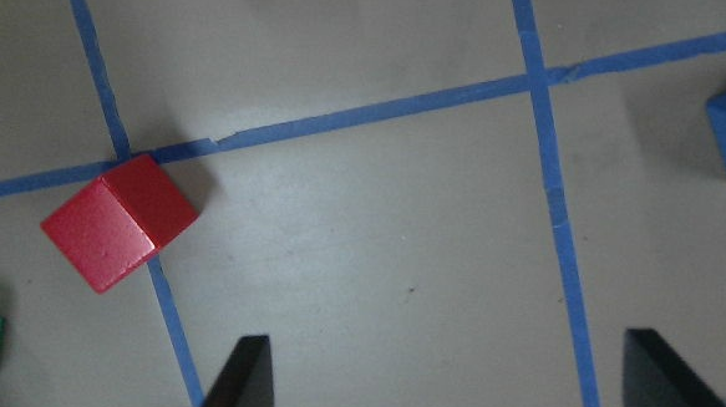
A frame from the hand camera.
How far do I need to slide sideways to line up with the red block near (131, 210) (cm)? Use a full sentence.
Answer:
The lateral shift required before the jaws line up with the red block near (131, 210) is 15 cm left.
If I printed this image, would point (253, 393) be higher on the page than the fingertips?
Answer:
No.
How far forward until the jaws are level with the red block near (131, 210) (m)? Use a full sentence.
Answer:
To be level with the red block near (131, 210), the gripper must still advance 0.14 m.
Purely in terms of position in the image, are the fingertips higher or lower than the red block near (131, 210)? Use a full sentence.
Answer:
In the image, the fingertips appear lower than the red block near (131, 210).
